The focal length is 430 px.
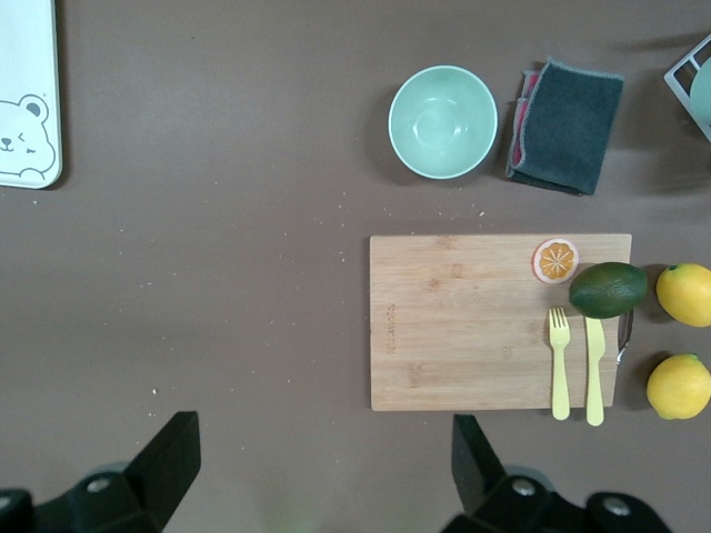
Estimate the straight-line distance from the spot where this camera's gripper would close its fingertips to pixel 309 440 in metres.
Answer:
0.48

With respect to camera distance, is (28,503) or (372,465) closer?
(28,503)

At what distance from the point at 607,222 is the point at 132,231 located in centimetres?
60.7

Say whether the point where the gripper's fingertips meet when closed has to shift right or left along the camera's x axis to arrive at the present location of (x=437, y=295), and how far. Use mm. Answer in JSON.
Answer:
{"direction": "right", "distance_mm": 111}

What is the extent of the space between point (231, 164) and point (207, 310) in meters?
0.19

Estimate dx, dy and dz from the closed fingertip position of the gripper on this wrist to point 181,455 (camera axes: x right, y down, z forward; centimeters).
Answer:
(-4.5, 0.0, -2.8)

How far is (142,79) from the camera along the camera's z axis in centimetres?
51.6

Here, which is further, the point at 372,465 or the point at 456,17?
the point at 372,465

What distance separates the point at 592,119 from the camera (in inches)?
19.80

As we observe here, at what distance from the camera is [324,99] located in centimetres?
51.8

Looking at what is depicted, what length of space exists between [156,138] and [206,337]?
0.860ft

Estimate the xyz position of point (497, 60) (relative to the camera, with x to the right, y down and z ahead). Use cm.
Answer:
(16.5, -24.8, 50.8)

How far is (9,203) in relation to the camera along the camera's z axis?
1.784 ft

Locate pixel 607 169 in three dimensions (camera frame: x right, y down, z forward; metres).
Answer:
(0.310, -0.123, 0.531)

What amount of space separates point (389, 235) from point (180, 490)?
1.438ft

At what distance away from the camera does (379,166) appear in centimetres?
53.3

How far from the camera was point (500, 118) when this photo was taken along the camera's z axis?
1.707 feet

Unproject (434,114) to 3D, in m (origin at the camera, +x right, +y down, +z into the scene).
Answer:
(0.090, -0.181, 0.506)

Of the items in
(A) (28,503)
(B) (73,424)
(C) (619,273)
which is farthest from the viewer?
(B) (73,424)

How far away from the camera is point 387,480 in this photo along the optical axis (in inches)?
24.24

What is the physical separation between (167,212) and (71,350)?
237 millimetres

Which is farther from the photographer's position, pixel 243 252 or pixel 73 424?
pixel 73 424

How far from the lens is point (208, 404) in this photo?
0.60 metres

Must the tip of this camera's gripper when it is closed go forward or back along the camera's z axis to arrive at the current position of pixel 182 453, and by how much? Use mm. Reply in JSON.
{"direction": "back", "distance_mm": 28}

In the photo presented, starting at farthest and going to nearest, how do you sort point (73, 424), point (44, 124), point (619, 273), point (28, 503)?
point (73, 424) > point (44, 124) > point (619, 273) > point (28, 503)

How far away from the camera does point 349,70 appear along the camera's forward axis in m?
0.51

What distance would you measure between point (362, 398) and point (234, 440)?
193 mm
